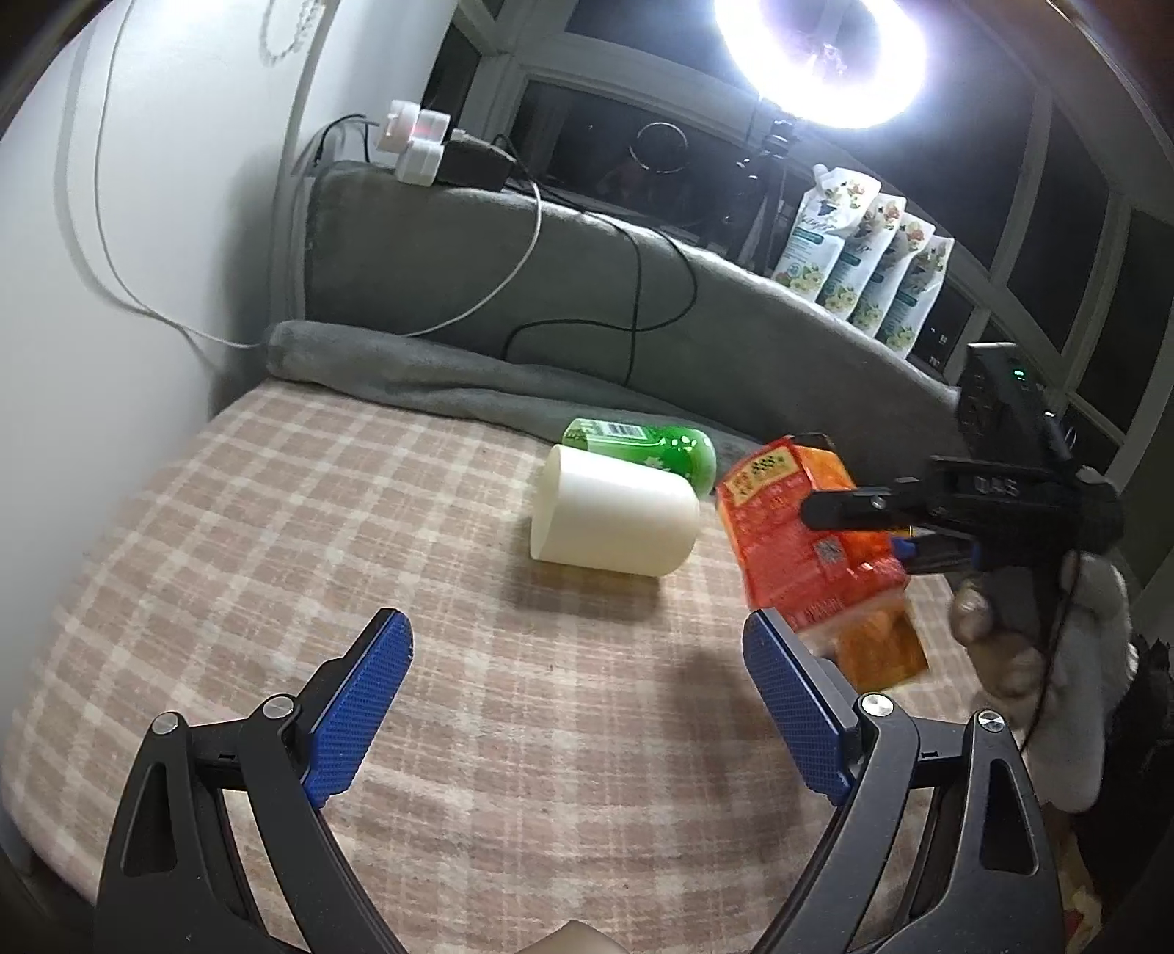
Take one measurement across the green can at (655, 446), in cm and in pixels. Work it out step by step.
Physical size ≈ 11.4 cm
Edges: (581, 418), (715, 469)
Size in the image = sqrt((715 - 581)^2 + (469 - 418)^2) = 143 px
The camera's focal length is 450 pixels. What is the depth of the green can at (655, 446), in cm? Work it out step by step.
Depth = focal length * physical size / size in the image = 450 * 11.4 / 143 = 35.9 cm
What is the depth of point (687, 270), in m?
0.354
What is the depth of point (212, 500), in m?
0.228
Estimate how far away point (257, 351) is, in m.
0.381
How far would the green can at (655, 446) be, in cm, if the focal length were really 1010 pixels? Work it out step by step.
Depth = focal length * physical size / size in the image = 1010 * 11.4 / 143 = 80.5 cm
